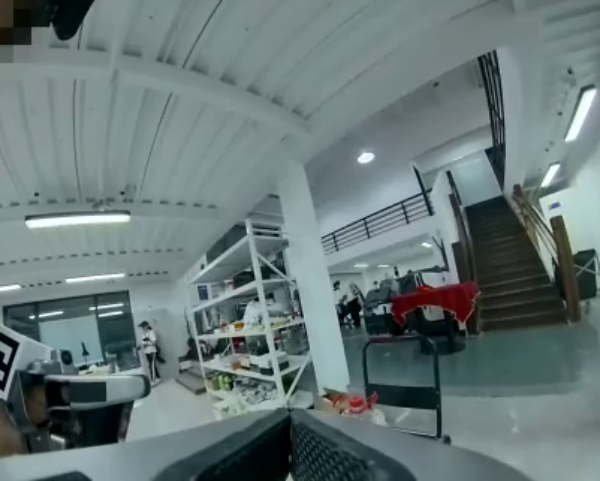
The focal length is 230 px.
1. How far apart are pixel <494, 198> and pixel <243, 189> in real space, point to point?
around 21.3 feet
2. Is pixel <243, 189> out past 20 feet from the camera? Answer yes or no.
no
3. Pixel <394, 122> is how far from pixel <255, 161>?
around 16.4 feet
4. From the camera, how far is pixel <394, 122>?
around 19.4 feet
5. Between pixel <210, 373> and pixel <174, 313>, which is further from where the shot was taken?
pixel <174, 313>
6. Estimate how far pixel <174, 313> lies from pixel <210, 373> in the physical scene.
around 10.4 feet
